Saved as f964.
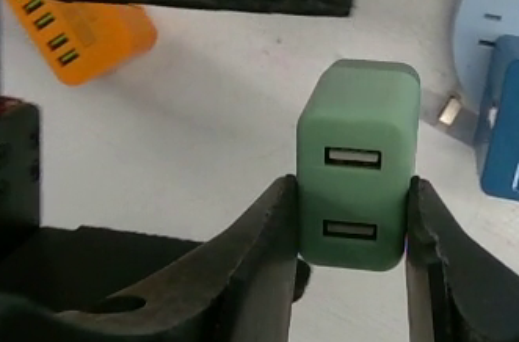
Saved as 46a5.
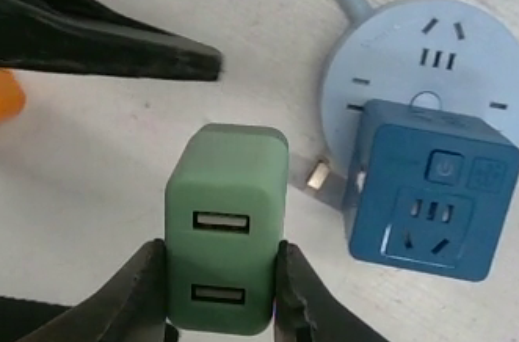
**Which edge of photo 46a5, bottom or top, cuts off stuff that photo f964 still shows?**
Bottom.

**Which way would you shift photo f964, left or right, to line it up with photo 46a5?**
Left.

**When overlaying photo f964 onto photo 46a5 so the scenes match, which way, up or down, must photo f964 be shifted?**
Down.

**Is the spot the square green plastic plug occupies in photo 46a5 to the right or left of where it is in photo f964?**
Left.

